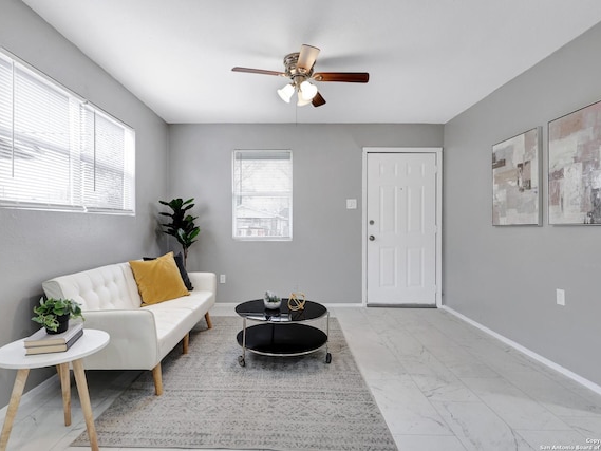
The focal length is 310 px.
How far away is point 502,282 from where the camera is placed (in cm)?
308

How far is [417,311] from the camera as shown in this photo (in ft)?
13.4

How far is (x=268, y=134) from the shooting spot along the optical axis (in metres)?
4.17

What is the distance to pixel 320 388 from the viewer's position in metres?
2.13

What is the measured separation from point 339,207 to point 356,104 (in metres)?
1.33

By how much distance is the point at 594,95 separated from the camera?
2146mm

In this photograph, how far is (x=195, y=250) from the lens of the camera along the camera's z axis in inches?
163

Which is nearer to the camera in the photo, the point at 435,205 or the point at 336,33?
the point at 336,33

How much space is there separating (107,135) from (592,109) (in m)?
3.82

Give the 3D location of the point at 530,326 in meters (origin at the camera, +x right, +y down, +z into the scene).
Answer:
(1.96, 0.87, 2.70)

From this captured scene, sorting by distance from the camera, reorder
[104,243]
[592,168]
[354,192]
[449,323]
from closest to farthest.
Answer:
[592,168] → [104,243] → [449,323] → [354,192]

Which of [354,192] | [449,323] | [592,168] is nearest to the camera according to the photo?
[592,168]

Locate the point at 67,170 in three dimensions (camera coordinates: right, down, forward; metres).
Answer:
(-1.76, -0.41, 2.29)

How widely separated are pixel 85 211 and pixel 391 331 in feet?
10.1

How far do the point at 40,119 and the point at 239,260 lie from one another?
8.53 ft

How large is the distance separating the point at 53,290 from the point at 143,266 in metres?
0.92

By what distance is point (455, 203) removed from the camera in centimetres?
397

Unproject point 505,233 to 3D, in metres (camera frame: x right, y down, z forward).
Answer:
(1.98, 0.08, 3.05)

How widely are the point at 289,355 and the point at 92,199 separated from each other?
2.09 meters

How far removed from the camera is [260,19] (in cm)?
206

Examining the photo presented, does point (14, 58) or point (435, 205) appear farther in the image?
point (435, 205)

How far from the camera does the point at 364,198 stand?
166 inches

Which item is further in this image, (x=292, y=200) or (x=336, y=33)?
(x=292, y=200)
